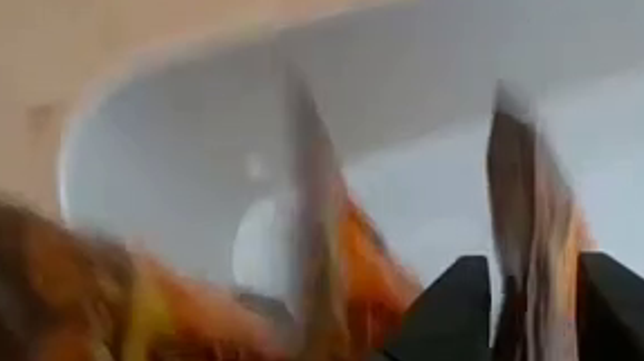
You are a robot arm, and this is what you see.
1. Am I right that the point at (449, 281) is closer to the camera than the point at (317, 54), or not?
yep
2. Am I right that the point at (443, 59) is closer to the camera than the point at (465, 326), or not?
nope
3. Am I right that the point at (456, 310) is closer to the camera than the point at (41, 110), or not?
yep
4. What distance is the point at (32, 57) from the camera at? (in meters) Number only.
0.272
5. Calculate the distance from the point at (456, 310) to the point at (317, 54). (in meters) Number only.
0.103
